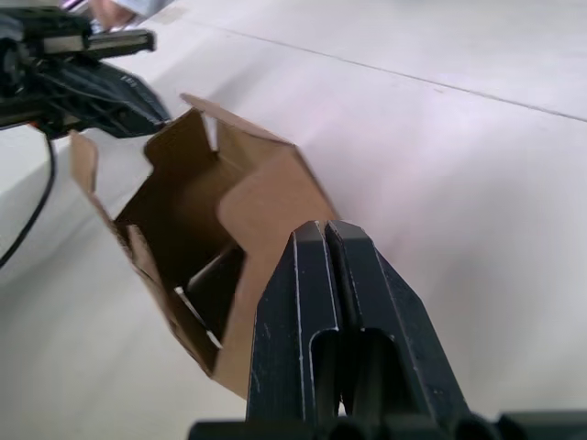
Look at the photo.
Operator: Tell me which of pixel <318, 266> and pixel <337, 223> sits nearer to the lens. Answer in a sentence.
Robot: Pixel <318, 266> is in front.
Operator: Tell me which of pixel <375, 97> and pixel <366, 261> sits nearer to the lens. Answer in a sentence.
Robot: Pixel <366, 261> is in front.
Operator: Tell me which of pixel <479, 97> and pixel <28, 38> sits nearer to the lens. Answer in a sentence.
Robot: Pixel <28, 38> is in front.
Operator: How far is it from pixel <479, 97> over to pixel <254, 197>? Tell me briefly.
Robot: Close to 7.3 inches.
